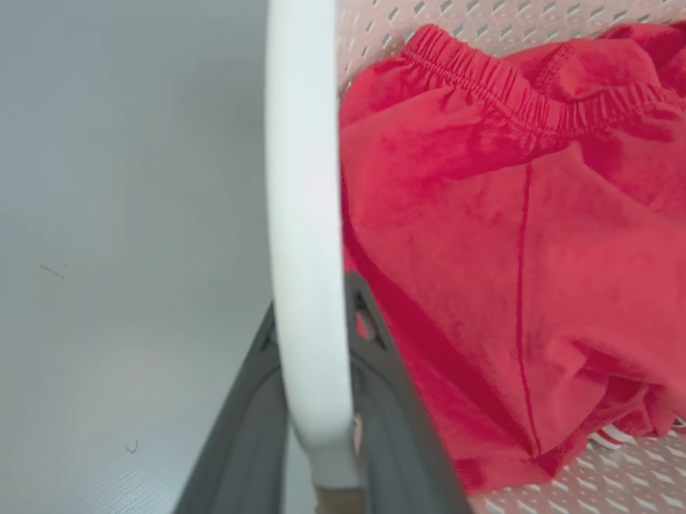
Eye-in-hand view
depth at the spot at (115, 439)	20.1 centimeters
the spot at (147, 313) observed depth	20.7 centimeters
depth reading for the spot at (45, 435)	19.4 centimeters
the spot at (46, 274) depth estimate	19.8 centimeters
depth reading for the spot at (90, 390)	20.0 centimeters
